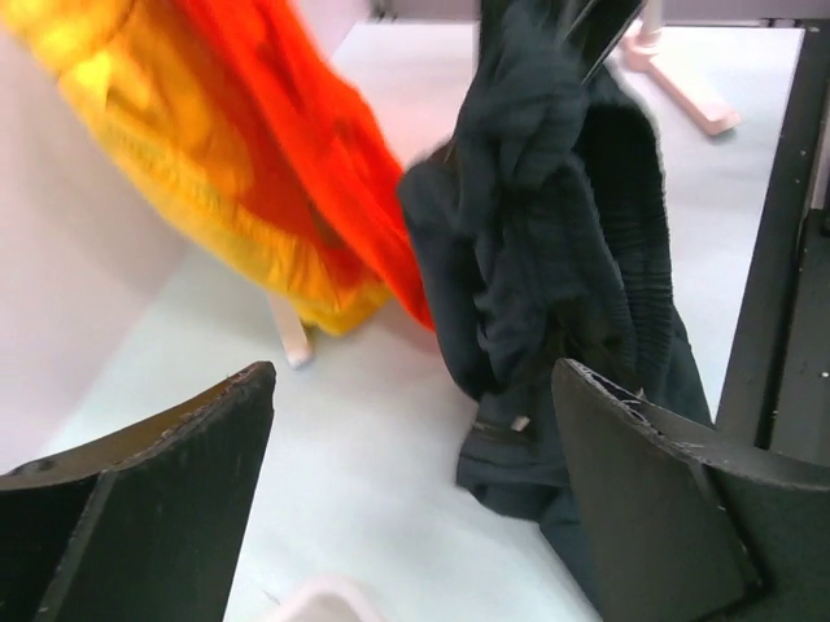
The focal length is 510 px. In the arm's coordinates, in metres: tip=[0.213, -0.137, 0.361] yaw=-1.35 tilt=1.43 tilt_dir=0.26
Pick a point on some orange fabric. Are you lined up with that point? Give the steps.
Orange fabric: at (324, 128)
Going straight down, the gripper lands at: (524, 536)
Offset right in the picture ≈ -0.081 m
Offset up in the picture ≈ 0.216 m
Picture right, in the arm's axes = (cos(yaw), sin(yaw)) = (cos(-1.35), sin(-1.35)) = (0.219, -0.976)
Picture up, in the arm's axes = (-sin(yaw), cos(yaw)) = (0.976, 0.219)
Move = offset right · picture right + offset up · picture up = -0.081 · (0.219, -0.976) + 0.216 · (0.976, 0.219) = (0.193, 0.126) m
New position = tip + move = (0.213, -0.137) + (0.193, 0.126) = (0.406, -0.011) m
Distance to move = √(0.193² + 0.126²) = 0.230 m
Lined up (within 0.02 m)? 0.230 ≥ 0.02, so no
